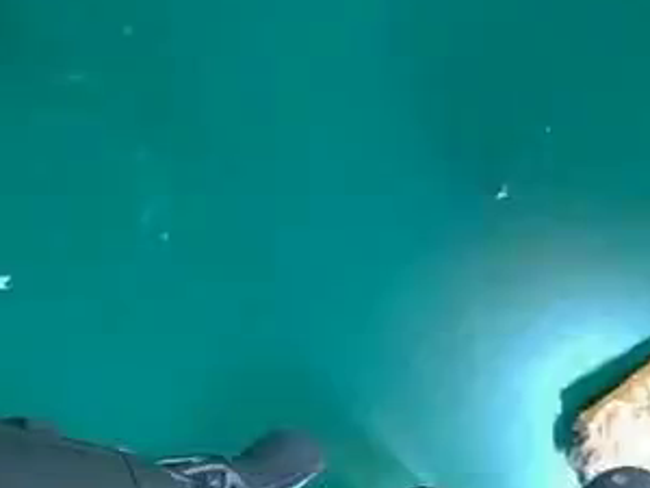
[request] What's the as-the-crow-flies distance from pixel (27, 350) to pixel (334, 306), in centimetres?
[reply] They're about 9.6 cm apart.
[request] Checking: how far is pixel (334, 306) from my camera right now, in centimetres?
[reply] It's roughly 31.5 cm from the lens.
[request] Is pixel (408, 237) nearer than 10 cm to the camera or not?
[reply] Nope
[request] Where along the depth axis is pixel (447, 259), counting from the camera, in centimetres?
[reply] Approximately 32.4 cm.
